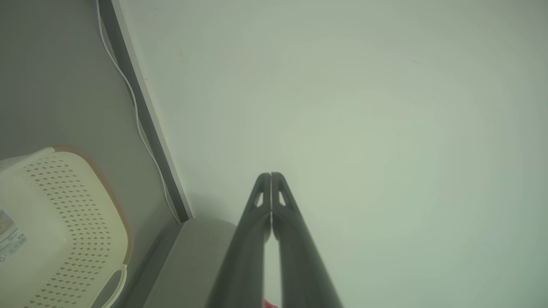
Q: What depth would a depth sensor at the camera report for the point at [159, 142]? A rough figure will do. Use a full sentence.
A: The camera depth at the point at [159, 142] is 80 centimeters.
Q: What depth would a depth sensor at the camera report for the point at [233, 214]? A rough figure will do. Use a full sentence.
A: The camera depth at the point at [233, 214] is 98 centimeters.
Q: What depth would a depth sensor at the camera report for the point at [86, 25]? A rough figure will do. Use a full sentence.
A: The camera depth at the point at [86, 25] is 54 centimeters.
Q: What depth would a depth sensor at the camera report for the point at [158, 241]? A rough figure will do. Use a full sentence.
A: The camera depth at the point at [158, 241] is 82 centimeters.
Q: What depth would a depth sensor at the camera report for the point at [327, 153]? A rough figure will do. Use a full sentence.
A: The camera depth at the point at [327, 153] is 79 centimeters.
